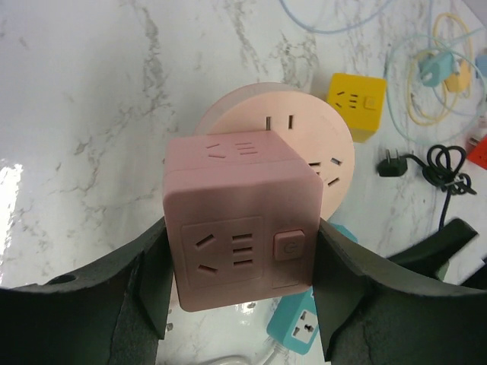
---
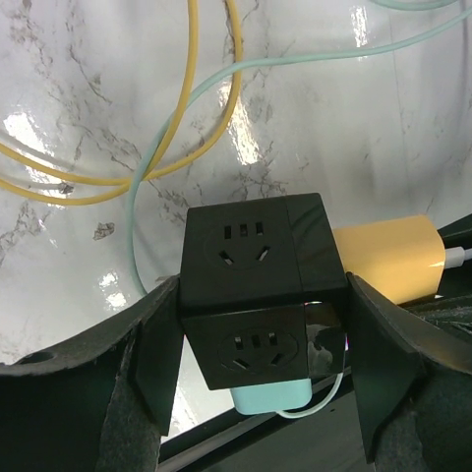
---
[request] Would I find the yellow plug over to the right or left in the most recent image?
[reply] right
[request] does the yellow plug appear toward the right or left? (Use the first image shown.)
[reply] right
